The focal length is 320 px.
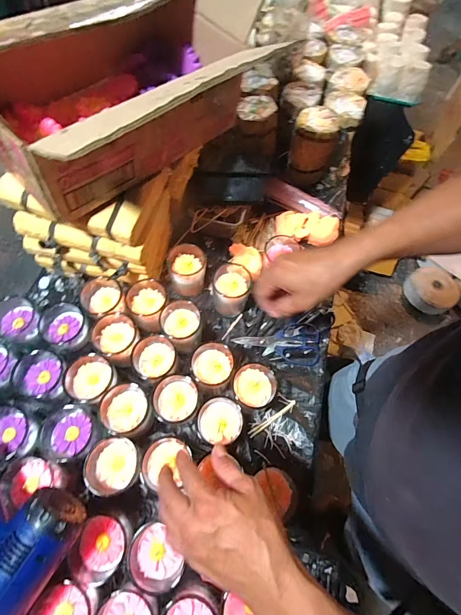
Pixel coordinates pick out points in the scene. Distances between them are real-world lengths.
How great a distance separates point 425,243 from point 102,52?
0.610 meters

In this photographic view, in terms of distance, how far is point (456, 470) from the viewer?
25.7 cm

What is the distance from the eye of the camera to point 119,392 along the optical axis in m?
0.508

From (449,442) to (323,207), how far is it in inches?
22.26

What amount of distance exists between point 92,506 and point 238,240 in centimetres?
53.0

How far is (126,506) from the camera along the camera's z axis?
50.3 centimetres

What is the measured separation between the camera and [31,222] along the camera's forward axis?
0.496 m

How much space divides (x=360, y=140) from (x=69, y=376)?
3.703ft

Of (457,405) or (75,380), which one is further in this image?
(75,380)

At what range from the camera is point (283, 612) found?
0.884 feet

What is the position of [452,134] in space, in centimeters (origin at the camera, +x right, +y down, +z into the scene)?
(103.5, -81.2, 146.3)

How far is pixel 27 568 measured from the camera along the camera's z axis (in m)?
0.343

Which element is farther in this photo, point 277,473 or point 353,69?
point 353,69

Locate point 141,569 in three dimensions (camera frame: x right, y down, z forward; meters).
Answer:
(-0.111, 0.325, 0.422)

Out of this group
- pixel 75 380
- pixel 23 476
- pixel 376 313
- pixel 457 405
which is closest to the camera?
pixel 457 405

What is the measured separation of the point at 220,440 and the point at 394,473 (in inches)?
9.64

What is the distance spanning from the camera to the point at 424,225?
0.382 m

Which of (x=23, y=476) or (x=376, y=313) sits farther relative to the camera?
(x=376, y=313)

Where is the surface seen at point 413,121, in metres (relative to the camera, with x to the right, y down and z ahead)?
(1.234, -1.254, 2.106)

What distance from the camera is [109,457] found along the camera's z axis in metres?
0.468

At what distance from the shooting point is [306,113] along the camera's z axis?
672 mm

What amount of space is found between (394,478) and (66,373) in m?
0.460

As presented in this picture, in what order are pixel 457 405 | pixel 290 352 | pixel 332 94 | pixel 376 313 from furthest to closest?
pixel 376 313, pixel 332 94, pixel 290 352, pixel 457 405
